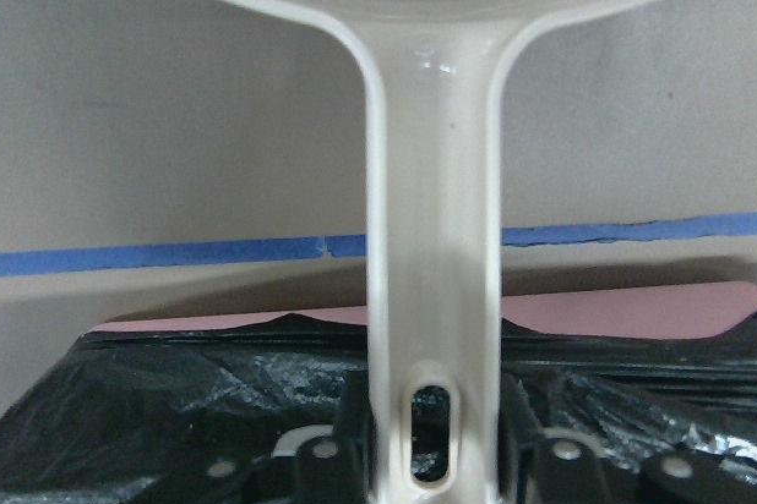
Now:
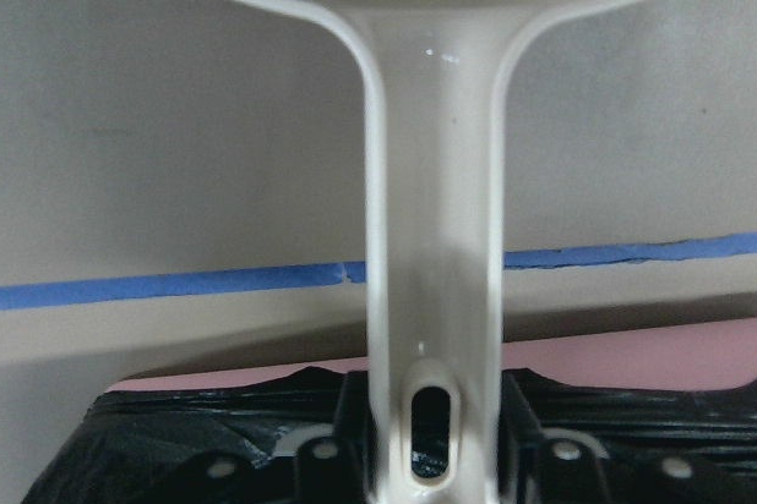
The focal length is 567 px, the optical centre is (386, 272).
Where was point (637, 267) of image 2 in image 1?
[607, 246]
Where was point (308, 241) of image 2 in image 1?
[290, 214]
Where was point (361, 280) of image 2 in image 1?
[342, 257]
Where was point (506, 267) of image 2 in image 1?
hidden
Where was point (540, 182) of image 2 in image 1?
[514, 161]
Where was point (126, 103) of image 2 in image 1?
[116, 76]
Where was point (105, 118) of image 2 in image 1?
[96, 90]
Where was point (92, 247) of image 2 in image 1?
[81, 216]
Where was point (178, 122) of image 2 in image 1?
[165, 96]
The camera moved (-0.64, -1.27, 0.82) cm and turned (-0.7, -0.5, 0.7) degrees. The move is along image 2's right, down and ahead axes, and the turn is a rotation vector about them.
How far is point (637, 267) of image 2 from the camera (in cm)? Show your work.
Same point in image 1: (607, 246)
Lens distortion: small
Corrected for the turn = (607, 246) rotated by (0.7, 0.5, -0.7) degrees = (612, 236)
Shift in y = 236 − 267 = -31 px
Pixels from centre = 236 − 272 = -36 px
Depth = (focal length × move down − pixels from centre × move ahead) ÷ shift = (567 × (-1.27) − (-36) × 0.82) ÷ (-31) = (-720.09 − (-29.52)) ÷ (-31) = -690.57 ÷ (-31) = 22.3 cm
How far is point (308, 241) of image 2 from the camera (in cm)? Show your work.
Same point in image 1: (290, 214)
Lens distortion: small
Corrected for the turn = (290, 214) rotated by (0.7, 0.5, -0.7) degrees = (294, 208)
Shift in y = 208 − 241 = -33 px
Pixels from centre = 208 − 272 = -64 px
Depth = (focal length × move down − pixels from centre × move ahead) ÷ shift = (567 × (-1.27) − (-64) × 0.82) ÷ (-33) = (-720.09 − (-52.48)) ÷ (-33) = -667.61 ÷ (-33) = 20.2 cm
